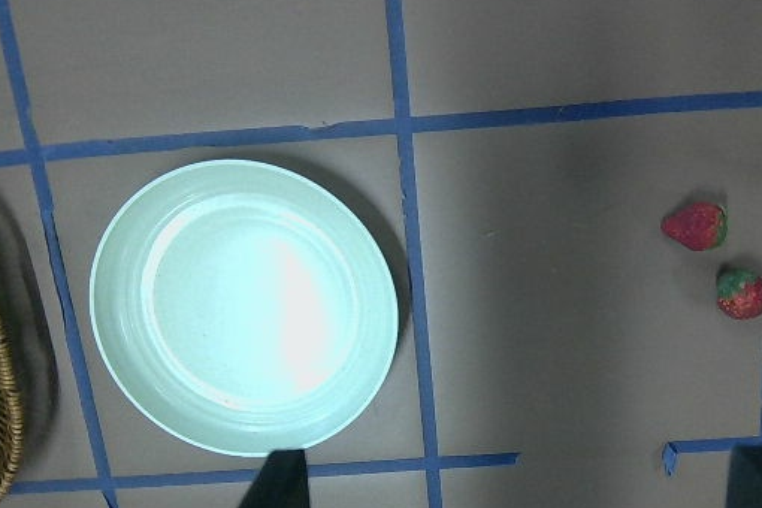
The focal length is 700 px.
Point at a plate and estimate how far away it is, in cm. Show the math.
Pixel: (242, 301)
Edge pixels: (90, 307), (396, 307)
Span in pixels = 396 − 90 = 306 px
Physical span ≈ 19.6 cm
Distance from the camera = focal length × physical span / span in pixels = 700 × 19.6 / 306 = 44.8 cm
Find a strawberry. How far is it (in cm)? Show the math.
Pixel: (698, 226)
Edge pixels: (661, 226), (726, 226)
Span in pixels = 726 − 661 = 65 px
Physical span ≈ 3.9 cm
Distance from the camera = focal length × physical span / span in pixels = 700 × 3.9 / 65 = 42.0 cm
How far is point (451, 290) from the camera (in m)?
0.466
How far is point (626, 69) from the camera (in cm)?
42.8
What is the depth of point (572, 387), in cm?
48.5
